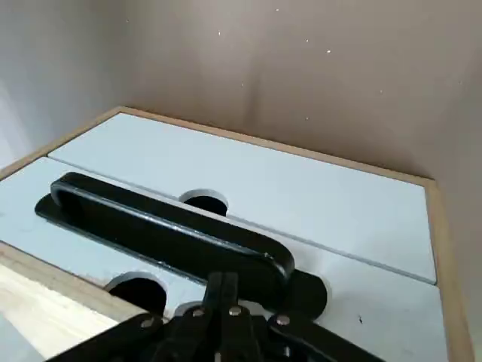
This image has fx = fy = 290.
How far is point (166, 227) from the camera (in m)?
0.164
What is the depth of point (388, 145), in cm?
25.5
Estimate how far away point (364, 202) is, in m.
0.228
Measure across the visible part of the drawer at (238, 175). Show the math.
Real size ≈ 31.7 cm
Edges: (92, 129), (429, 236)
Size in pixels = √((429 - 92)² + (236 - 129)²) = 354 px
